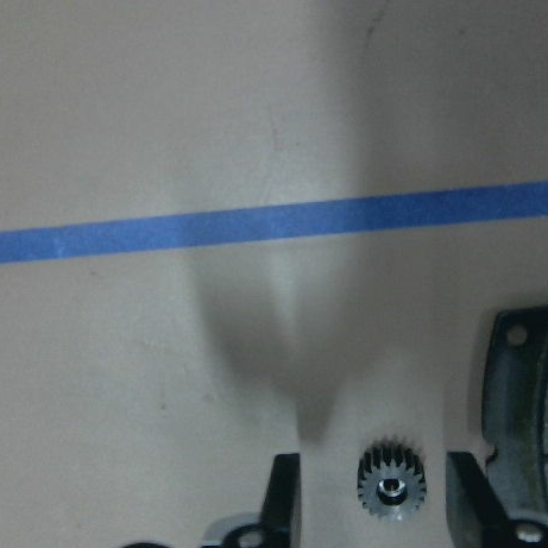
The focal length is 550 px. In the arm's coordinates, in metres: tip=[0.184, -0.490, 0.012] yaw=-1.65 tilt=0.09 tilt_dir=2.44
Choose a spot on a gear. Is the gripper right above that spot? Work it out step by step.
Gear: at (391, 472)
Spot straight below the gripper: (372, 461)
Gap right in the image ≈ 0.006 m
Gap up in the image ≈ -0.003 m
Image right, in the arm's axes = (cos(yaw), sin(yaw)) = (cos(-1.65), sin(-1.65)) = (-0.079, -0.997)
Image up, in the arm's axes = (-sin(yaw), cos(yaw)) = (0.997, -0.079)
Move = gap right * image right + gap up * image up = 0.006 * (-0.079, -0.997) + (-0.003) * (0.997, -0.079) = (-0.003, -0.006) m
Target = tip + move = (0.184, -0.490) + (-0.003, -0.006) = (0.181, -0.496) m
Distance to move = sqrt((-0.003)^2 + (-0.006)^2) = 0.007 m
Lined up (within 0.02 m)? 0.007 < 0.02, so yes
